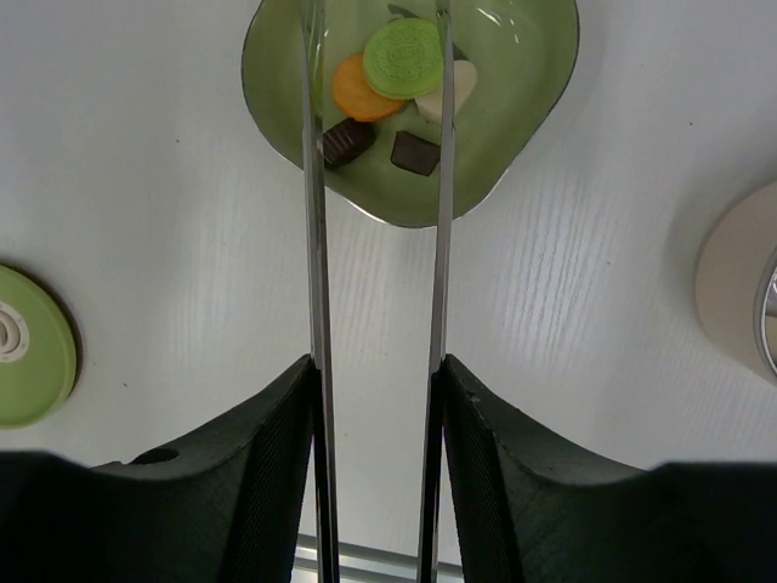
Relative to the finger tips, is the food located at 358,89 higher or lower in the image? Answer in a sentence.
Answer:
In the image, the food located at 358,89 appears higher than the finger tips.
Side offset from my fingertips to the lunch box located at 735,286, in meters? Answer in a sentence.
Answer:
Relative to the jaws, the side-to-side position of the lunch box located at 735,286 is 0.172 m to the right.
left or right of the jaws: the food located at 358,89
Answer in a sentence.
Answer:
To line up with the food located at 358,89, the gripper must shift left.
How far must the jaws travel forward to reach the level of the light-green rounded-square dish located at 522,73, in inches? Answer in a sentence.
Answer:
In the gripper's forward direction, the gap from the tips to the light-green rounded-square dish located at 522,73 measures 6.5 in.
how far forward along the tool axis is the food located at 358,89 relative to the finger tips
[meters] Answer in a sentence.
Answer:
Moving straight along its axis, the tool tip reaches the level of the food located at 358,89 after 0.156 m.
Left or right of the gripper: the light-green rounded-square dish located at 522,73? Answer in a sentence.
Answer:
Aligning the TCP with the light-green rounded-square dish located at 522,73 requires a shift to the right.
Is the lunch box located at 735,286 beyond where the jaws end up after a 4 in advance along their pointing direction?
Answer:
nope
